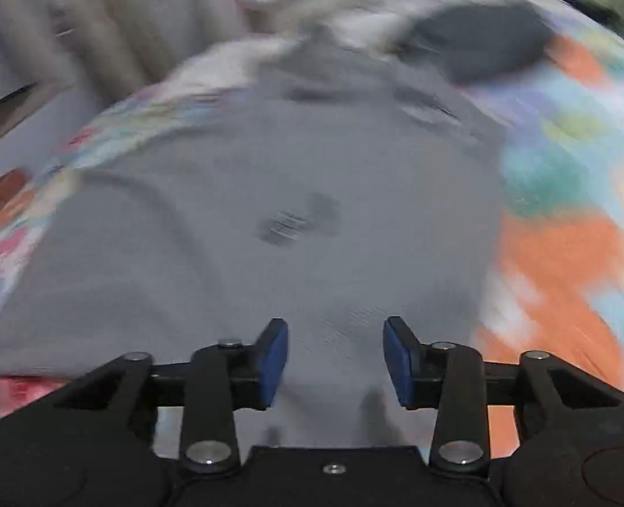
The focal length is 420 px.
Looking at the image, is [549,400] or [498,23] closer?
[549,400]

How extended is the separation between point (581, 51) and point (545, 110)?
14.5 cm

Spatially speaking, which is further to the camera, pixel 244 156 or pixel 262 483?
pixel 244 156

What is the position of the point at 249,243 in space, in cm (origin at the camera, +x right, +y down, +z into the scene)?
(-5.3, -0.8, 35.7)

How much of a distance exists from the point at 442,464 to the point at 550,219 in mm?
242

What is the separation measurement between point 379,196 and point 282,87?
34.7 centimetres

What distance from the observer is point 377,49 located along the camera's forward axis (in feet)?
2.022

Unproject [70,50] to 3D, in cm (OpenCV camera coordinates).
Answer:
(-108.1, -86.6, 150.1)

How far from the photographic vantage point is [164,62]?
169.9 centimetres

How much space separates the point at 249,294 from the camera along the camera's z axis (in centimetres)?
30.8

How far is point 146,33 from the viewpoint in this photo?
5.254 ft

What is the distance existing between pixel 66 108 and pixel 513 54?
1.800 meters

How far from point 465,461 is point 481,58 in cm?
47.4

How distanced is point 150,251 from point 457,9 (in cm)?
50.6

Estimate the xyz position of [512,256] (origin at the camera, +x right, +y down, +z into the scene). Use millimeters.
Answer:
(123, 3, 242)

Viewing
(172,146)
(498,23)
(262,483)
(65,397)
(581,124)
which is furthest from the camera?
(172,146)

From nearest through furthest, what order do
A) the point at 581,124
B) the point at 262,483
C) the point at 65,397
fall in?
the point at 262,483, the point at 65,397, the point at 581,124

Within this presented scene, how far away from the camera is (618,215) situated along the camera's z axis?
22.0 cm

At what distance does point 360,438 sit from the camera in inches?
7.53

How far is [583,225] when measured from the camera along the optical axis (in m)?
0.230

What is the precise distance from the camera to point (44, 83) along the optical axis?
1.444 metres

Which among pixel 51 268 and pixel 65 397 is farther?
pixel 51 268

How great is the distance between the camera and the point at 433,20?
1.654ft
